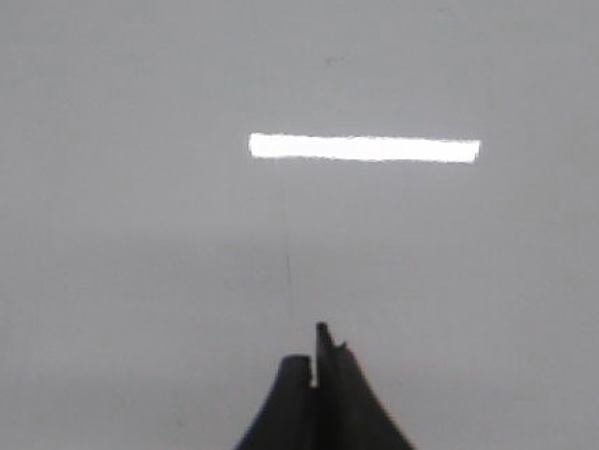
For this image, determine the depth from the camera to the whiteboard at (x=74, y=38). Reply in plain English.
12 in, roughly.
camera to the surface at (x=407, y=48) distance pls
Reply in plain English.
It's roughly 12 in from the lens.
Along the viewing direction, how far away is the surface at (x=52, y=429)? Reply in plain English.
About 13 in from the camera.
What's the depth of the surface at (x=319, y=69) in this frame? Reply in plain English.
The surface at (x=319, y=69) sits about 12 in away.
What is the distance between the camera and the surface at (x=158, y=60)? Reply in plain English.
About 12 in from the camera.
